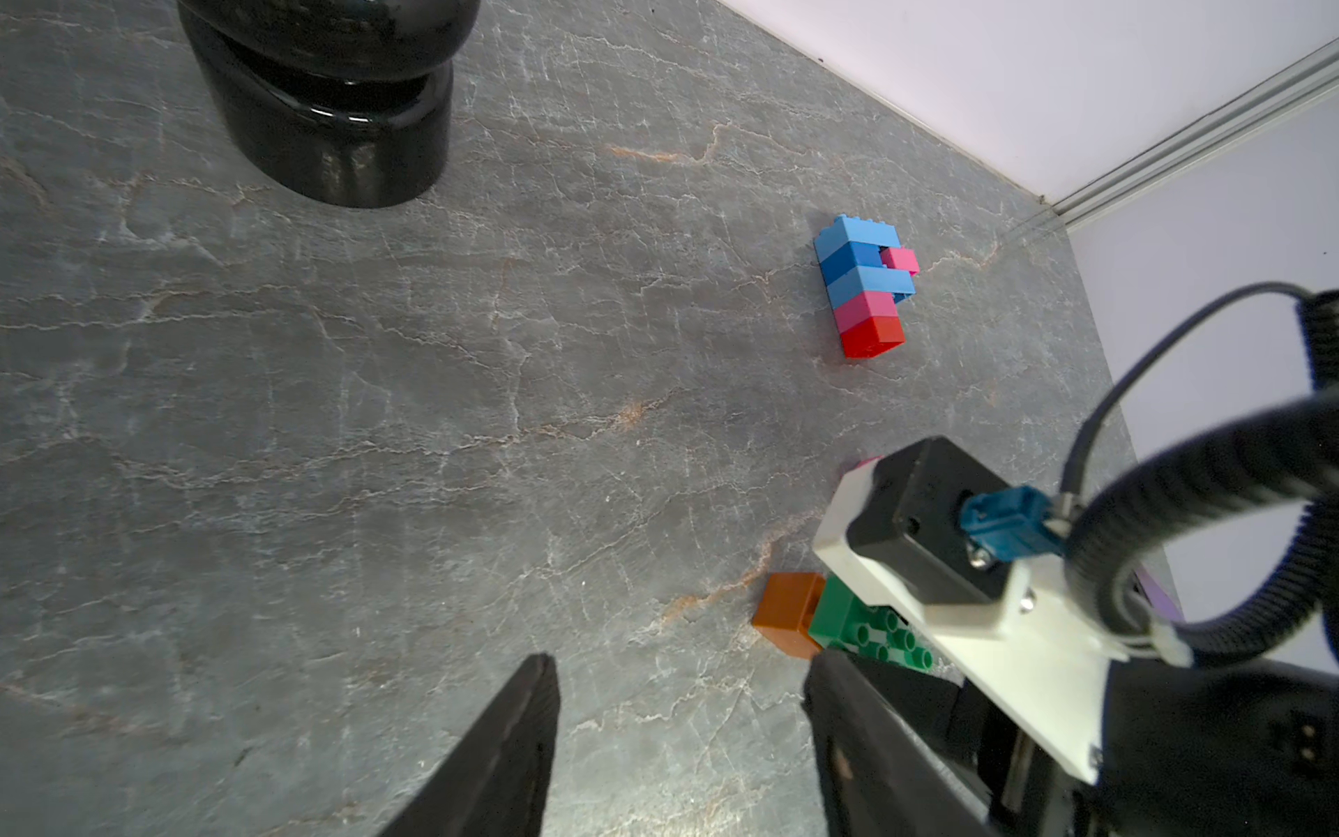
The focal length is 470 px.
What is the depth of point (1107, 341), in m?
0.639
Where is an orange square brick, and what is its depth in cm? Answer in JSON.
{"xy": [788, 605], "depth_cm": 24.9}
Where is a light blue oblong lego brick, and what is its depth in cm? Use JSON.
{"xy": [886, 280], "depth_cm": 36.3}
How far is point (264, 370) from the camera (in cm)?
19.0
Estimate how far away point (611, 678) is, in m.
0.224
